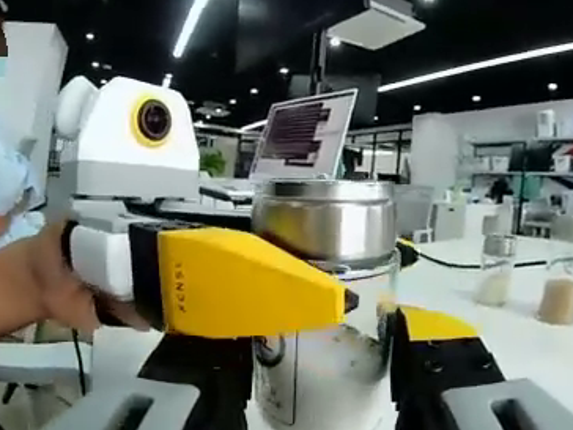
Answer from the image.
Straight-line distance, the surface at (474, 207) to the laptop located at (303, 134): 3.04 m.
The depth of the laptop located at (303, 134) is 0.83 m.
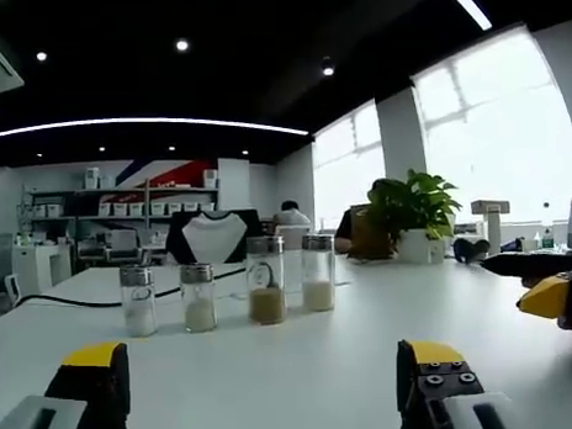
Straight-line distance, the potted plant located at (413, 215) to the surface at (128, 185): 5.18 m.
The depth of the potted plant located at (413, 215) is 0.90 m.
